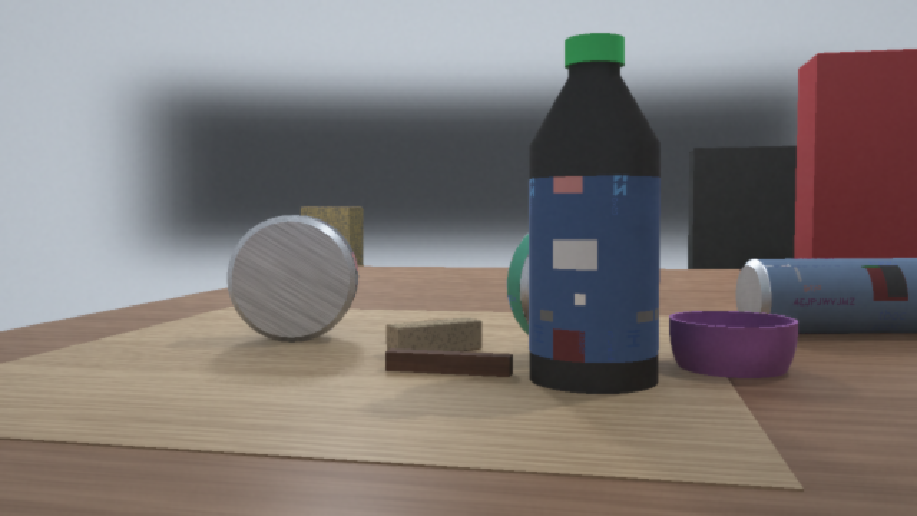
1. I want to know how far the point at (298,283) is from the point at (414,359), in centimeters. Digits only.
12.8
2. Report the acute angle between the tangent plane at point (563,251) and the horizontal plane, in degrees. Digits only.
90
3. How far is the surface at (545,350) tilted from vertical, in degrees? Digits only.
0
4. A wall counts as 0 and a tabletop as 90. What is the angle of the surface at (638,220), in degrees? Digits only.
0
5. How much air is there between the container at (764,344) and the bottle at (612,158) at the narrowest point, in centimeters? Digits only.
2.0
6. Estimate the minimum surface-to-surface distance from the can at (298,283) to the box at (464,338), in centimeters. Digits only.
5.3
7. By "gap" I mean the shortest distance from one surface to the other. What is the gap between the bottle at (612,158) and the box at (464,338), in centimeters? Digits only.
6.9
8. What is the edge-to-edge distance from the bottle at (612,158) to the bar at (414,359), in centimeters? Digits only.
1.0
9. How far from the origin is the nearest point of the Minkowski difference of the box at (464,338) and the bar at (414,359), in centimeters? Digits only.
2.4
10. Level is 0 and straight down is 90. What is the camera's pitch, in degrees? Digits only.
3
